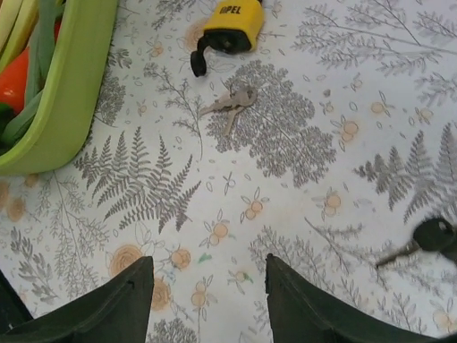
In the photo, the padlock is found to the right of the gripper.
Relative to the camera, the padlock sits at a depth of 302 mm.
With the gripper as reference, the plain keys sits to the right.
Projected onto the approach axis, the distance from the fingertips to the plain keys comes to 203 mm.
